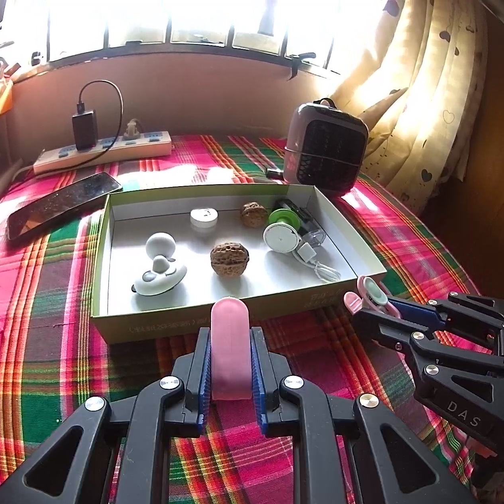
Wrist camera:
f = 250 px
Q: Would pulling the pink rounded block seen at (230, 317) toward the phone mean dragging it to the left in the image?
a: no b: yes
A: b: yes
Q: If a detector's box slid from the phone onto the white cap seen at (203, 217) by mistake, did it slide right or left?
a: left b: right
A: b: right
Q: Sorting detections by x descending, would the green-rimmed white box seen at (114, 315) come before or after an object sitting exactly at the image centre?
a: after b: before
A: a: after
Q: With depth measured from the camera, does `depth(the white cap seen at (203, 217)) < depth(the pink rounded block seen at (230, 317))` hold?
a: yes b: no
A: b: no
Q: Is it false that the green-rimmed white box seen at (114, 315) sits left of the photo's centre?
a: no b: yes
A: a: no
